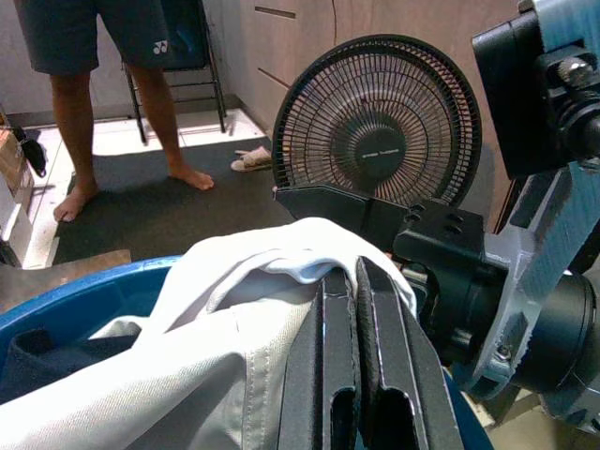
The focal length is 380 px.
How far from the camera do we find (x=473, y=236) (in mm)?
135

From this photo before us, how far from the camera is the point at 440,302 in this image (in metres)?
0.132

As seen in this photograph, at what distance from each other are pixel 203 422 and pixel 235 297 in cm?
3.2

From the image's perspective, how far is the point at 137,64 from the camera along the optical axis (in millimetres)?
1165

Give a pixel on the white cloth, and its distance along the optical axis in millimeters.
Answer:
[235, 310], 100 millimeters

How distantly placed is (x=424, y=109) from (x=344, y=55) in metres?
0.147

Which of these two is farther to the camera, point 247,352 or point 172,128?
point 172,128

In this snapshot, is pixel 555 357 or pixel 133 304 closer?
pixel 555 357

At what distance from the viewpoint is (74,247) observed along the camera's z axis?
110.1 cm

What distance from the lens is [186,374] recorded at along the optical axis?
0.291 ft

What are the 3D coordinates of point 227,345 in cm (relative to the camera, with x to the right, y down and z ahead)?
(-1.8, 2.9, 9.1)

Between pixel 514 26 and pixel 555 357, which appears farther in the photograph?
pixel 555 357

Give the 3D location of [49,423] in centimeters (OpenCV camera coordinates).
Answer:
(-5.7, 4.4, 8.6)

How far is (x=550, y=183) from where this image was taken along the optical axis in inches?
4.80

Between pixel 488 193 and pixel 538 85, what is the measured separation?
674mm

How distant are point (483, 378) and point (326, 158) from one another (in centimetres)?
48.6

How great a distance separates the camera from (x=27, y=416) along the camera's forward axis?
0.087 metres

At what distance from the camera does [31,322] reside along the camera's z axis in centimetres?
25.0
